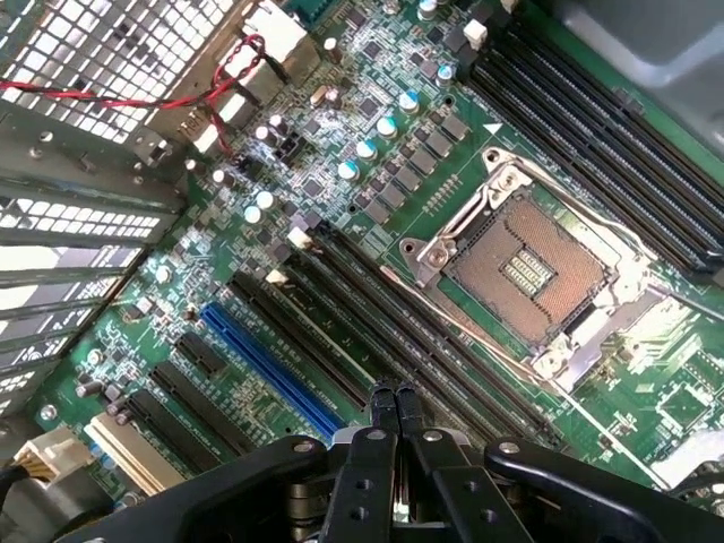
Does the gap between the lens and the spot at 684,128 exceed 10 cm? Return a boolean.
true
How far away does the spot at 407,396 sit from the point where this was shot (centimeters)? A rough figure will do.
roughly 15 cm
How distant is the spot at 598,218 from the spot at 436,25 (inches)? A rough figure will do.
roughly 4 in
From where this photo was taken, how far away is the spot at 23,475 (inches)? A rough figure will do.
roughly 8 in
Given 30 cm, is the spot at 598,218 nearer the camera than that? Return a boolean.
true
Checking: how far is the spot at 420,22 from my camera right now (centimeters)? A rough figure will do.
roughly 20 cm
